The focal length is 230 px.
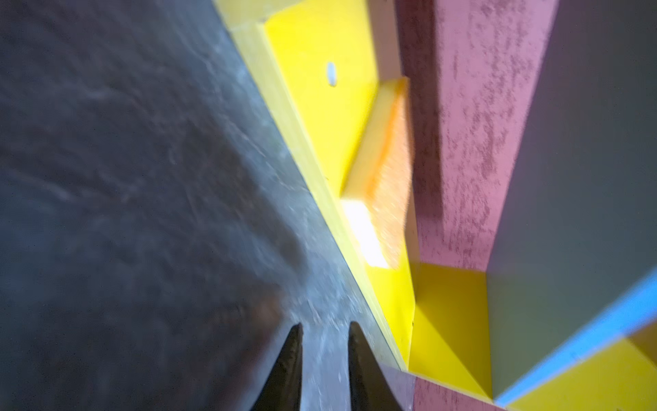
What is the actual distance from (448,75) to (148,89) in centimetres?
39.5

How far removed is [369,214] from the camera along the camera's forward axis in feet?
0.399

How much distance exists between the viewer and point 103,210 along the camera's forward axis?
4.9 cm

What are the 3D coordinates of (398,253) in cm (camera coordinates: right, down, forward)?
(5.0, 3.2, 16.1)

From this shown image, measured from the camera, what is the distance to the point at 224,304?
7.6 cm

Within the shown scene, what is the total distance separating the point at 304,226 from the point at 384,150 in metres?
0.062

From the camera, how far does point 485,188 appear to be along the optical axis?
451 mm

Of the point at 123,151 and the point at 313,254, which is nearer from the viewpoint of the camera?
the point at 123,151

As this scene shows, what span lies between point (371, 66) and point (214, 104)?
125mm

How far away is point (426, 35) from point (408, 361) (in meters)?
0.477

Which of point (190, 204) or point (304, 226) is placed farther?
point (304, 226)

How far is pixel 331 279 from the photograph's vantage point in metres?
0.147

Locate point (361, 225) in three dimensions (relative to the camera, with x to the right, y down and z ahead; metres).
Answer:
(0.020, 0.011, 0.131)

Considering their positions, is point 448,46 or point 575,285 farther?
point 448,46

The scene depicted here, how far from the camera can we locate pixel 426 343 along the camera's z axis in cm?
41.3

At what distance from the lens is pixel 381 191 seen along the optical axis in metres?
0.127

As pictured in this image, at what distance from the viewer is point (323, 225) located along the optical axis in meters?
0.134

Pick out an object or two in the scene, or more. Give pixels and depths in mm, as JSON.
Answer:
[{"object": "shelved orange sponge", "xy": [387, 153], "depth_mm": 135}]
